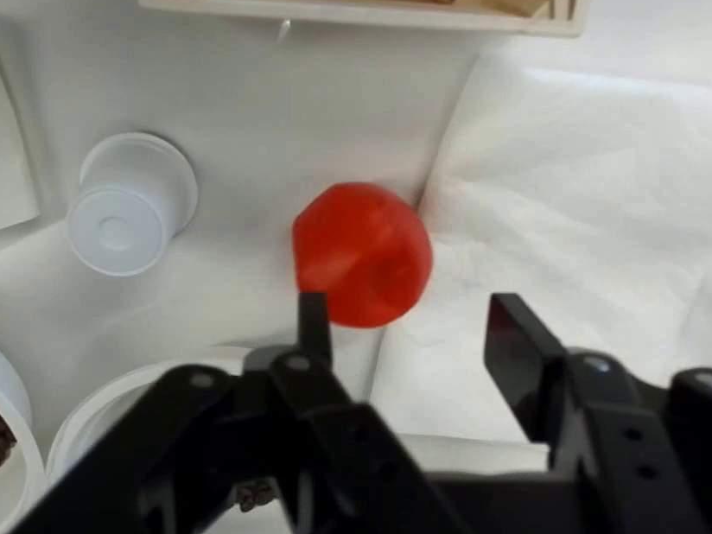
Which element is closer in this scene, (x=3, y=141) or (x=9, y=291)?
(x=3, y=141)

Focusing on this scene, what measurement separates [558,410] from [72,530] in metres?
0.095

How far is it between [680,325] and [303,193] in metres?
0.178

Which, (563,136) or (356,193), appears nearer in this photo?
(356,193)

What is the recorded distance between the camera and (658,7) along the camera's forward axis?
253mm

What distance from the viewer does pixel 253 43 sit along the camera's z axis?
0.803 ft

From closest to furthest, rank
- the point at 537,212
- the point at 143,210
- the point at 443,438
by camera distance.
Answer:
1. the point at 143,210
2. the point at 537,212
3. the point at 443,438

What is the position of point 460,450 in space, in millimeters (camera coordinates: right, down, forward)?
(54, 96, 341)

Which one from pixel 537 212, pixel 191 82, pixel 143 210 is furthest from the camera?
pixel 537 212

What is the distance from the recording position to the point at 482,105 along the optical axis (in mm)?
258

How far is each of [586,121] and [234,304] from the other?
6.65 inches

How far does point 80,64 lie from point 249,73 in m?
0.067

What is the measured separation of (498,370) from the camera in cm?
16.6

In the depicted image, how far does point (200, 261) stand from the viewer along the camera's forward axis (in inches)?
11.22

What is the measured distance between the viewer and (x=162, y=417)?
104 mm

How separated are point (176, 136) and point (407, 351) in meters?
0.145

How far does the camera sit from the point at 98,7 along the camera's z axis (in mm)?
233

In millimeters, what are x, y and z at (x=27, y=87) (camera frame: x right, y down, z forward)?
(-133, -73, 243)

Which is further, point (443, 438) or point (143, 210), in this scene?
point (443, 438)

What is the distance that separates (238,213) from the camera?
0.276 m

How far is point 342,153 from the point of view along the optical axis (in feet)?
0.878

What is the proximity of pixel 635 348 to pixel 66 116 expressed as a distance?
0.270m

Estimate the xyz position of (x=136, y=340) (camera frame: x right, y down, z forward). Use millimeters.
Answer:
(-108, 36, 302)
